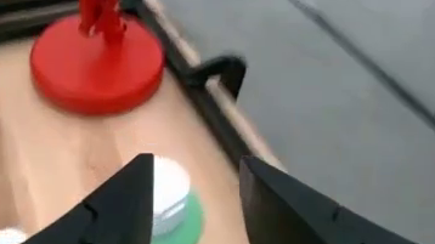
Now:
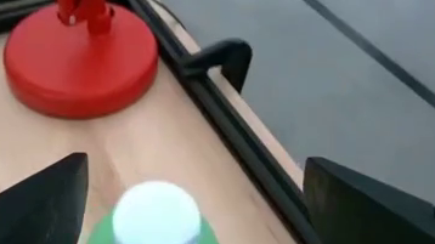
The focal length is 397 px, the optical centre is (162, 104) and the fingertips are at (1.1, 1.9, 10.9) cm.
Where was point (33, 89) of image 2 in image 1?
[54, 89]
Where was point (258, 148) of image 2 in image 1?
[245, 149]
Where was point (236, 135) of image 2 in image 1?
[228, 137]
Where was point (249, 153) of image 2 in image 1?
[236, 153]
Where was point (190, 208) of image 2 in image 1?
[182, 177]
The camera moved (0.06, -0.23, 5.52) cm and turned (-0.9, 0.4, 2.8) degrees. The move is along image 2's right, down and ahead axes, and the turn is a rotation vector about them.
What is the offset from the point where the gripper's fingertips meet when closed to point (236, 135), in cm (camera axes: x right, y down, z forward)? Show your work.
Match in image 1: (228, 137)
Lens distortion: small, but the point shifts too little to triangulate reliably
Depth by eye: about 33.1 cm
Right of the camera = (x - centre x) * depth / focal length = (236 - 162) * 33.1 / 397 = 6.2 cm
Down from the camera = (y - centre y) * depth / focal length = (135 - 104) * 33.1 / 397 = 2.6 cm
Offset = (right, down, depth) - fingertips = (6.2, 2.6, 33.1) - (1.1, 1.9, 10.9) = (5.1, 0.7, 22.2) cm
Between the fingers? no
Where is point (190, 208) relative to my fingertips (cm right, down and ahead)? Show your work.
Match in image 1: (182, 177)
Lens distortion: small
Corrected for the turn = (182, 177) rotated by (0.9, -0.4, -2.8) degrees = (183, 170)
Disparity in y = 170 - 208 = -38 px
Pixels from centre = 170 - 104 = 66 px
Depth = (focal length * move down - pixels from centre * move ahead) / disparity = (397 * (-0.23) - 66 * 5.52) / (-38) = (-91.31 - 364.32) / (-38) = -455.63 / (-38) = 12.0 cm
Right of the camera = (x - centre x) * depth / focal length = (190 - 162) * 12.0 / 397 = 0.8 cm
Down from the camera = (y - centre y) * depth / focal length = (208 - 104) * 12.0 / 397 = 3.1 cm
Offset = (right, down, depth) - fingertips = (0.8, 3.1, 12.0) - (1.1, 1.9, 10.9) = (-0.3, 1.2, 1.1) cm
Between the fingers? maybe
